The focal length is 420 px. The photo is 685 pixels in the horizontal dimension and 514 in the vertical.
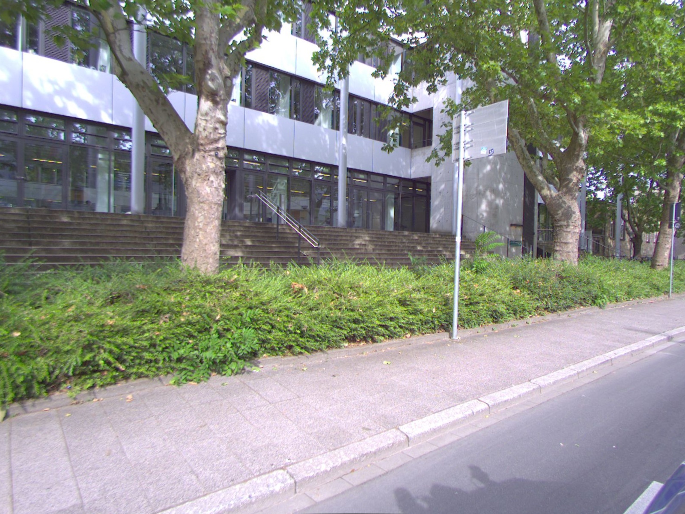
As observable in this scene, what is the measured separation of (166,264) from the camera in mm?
5604

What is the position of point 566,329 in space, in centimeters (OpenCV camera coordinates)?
(413, 129, 774)

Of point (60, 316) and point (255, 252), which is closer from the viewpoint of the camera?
point (60, 316)

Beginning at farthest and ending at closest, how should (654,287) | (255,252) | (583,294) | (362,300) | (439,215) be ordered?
1. (439,215)
2. (654,287)
3. (255,252)
4. (583,294)
5. (362,300)

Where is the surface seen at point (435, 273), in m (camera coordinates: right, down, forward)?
(1.88, 0.32, 8.52)

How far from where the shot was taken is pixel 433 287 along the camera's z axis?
7341 mm

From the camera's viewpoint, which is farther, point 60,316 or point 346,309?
point 346,309

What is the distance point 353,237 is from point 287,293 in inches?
402

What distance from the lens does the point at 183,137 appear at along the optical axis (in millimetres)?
5023

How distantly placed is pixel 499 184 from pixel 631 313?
13121mm

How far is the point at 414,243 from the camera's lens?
17.7 meters

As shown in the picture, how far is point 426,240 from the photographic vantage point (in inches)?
736

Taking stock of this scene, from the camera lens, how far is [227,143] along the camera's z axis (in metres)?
4.99

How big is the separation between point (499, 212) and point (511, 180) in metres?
2.04

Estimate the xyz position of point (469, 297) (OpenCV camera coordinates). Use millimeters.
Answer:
(2291, 693, 7563)

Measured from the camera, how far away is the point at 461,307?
7.25m

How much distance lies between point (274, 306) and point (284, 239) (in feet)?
28.5

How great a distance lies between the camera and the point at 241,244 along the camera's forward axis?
483 inches

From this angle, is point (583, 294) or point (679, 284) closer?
point (583, 294)

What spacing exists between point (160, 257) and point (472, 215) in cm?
1842

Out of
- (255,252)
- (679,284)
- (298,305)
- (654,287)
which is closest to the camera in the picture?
(298,305)

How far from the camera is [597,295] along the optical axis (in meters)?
10.6

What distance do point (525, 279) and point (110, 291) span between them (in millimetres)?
7764
